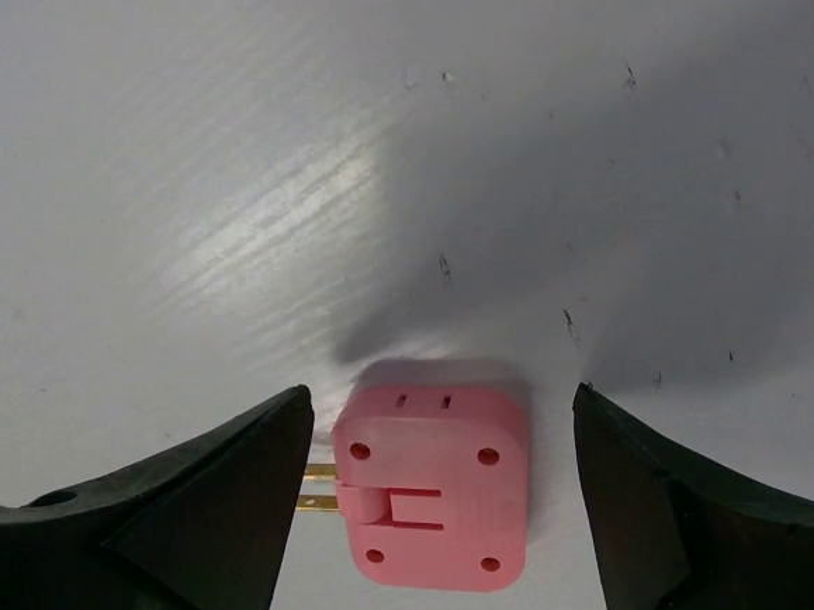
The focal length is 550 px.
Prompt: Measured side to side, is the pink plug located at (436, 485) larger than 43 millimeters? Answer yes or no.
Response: yes

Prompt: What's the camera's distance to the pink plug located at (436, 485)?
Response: approx. 15.5 centimeters

